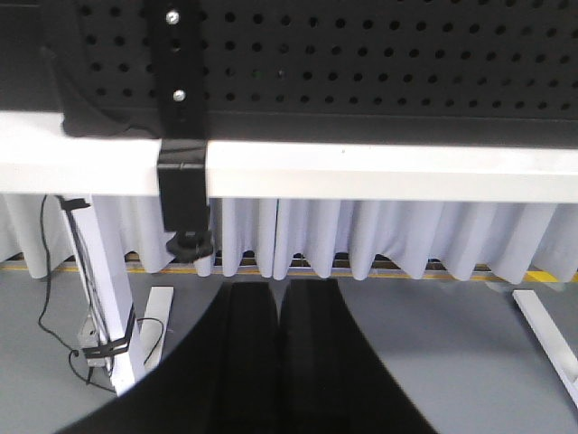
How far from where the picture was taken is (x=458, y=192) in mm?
303

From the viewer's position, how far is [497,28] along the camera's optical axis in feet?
0.87

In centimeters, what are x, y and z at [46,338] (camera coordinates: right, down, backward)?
(-59.2, 36.3, -114.5)

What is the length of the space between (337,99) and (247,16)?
0.08 meters

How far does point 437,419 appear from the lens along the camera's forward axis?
1032 mm

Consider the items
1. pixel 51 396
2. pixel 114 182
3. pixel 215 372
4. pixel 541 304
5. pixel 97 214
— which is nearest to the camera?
pixel 215 372

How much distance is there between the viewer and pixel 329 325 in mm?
92

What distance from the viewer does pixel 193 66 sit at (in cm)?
26.6

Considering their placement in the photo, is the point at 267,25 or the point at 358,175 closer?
the point at 267,25

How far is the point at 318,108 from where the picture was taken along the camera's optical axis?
0.29m

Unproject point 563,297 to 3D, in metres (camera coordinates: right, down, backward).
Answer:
(0.873, 0.310, -1.370)

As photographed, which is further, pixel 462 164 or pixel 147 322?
pixel 147 322

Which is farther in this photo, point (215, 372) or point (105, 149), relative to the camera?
point (105, 149)

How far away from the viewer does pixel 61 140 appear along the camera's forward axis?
293 millimetres

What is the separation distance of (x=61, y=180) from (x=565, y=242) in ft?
4.79

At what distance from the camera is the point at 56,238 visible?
1.26 m

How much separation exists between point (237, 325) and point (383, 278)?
4.445 feet

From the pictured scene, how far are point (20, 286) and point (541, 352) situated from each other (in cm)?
145.1

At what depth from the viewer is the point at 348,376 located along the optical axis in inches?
3.00

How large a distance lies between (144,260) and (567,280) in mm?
1299

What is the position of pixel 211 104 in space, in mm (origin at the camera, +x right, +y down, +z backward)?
(-43, -59, -286)

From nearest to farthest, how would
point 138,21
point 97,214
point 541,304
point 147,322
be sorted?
point 138,21, point 97,214, point 147,322, point 541,304

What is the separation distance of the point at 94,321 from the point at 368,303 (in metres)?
0.79
